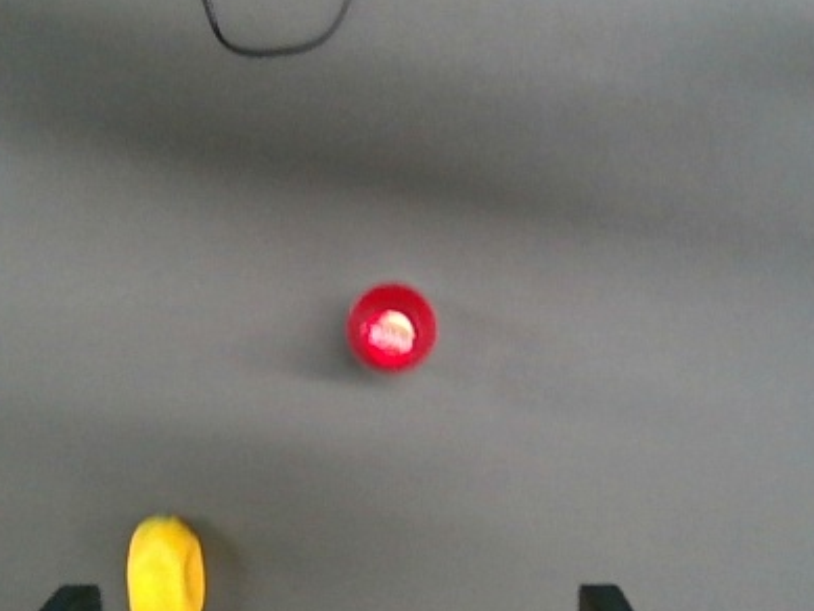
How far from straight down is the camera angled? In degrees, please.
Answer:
2
